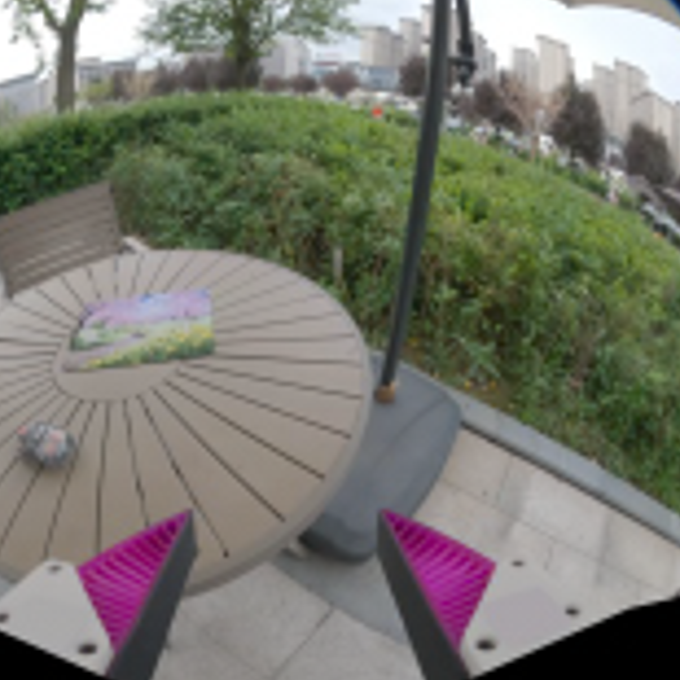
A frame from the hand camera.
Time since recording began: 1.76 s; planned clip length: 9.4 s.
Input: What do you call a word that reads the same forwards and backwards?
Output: A word that reads the same both ways is called a palindrome.
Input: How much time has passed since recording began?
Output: 1.76 seconds have passed since recording began.
Input: What's the distance to the point at (50,440) from the camera position? [m]
Output: About 0.38 meters
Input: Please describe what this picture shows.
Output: A gripper is held near a round outdoor table with a colourful landscape picture and a small greyish lump on it, with green hedges and tall buildings behind.
Input: What is the Euclidean distance between the point at (50,440) and the spot at pixel (418,502)? [m]
Output: About 1.21 meters
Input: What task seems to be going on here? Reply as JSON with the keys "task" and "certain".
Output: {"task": "handling or moving items on an outdoor table with a gripper", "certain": false}
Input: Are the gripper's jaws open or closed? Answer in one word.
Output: Open
